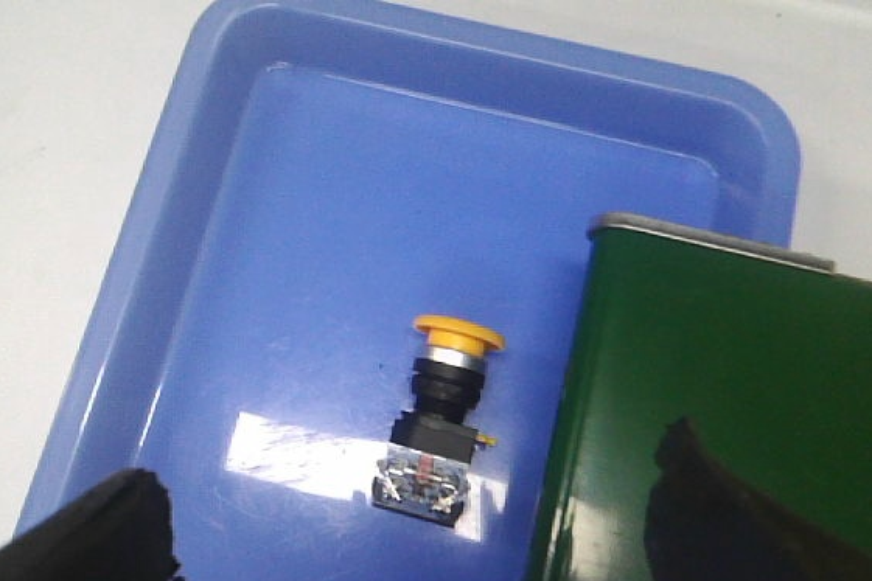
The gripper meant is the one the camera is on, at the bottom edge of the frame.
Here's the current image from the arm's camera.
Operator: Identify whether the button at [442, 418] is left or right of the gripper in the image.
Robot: Right
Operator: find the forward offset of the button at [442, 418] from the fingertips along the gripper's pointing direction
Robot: 164 mm
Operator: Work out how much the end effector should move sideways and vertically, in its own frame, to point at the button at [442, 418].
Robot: Right: 15 mm; down: 57 mm
